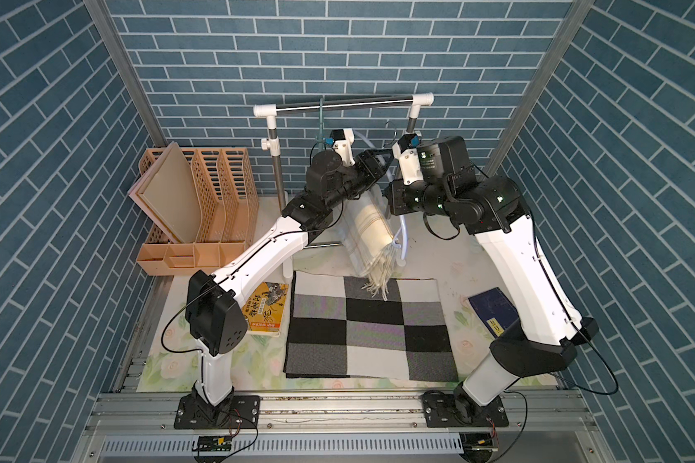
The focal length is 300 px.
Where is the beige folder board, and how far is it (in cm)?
(168, 188), 94.9 cm
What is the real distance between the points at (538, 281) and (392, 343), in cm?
51.4
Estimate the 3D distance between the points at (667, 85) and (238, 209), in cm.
116.8
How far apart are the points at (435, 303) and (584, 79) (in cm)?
70.5
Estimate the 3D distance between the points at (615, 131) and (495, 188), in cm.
51.9
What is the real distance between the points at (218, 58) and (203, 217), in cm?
50.1
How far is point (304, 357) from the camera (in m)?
0.832
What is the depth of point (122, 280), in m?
0.867
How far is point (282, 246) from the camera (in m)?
0.538
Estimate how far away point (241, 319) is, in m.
0.498
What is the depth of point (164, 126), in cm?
102.6
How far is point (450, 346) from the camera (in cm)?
85.8
